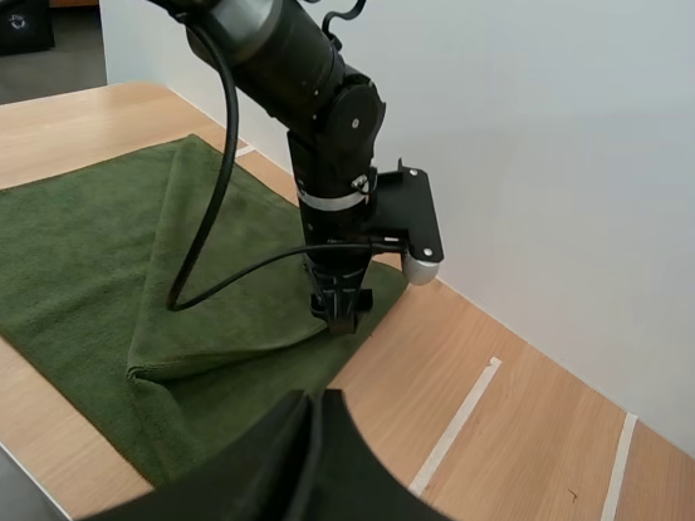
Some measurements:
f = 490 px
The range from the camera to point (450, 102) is 0.513 m.
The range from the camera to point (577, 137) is 0.453 m.
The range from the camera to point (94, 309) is 0.456 m.
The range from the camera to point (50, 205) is 0.533 m.
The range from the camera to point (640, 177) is 0.436 m.
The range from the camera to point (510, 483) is 0.440 m.
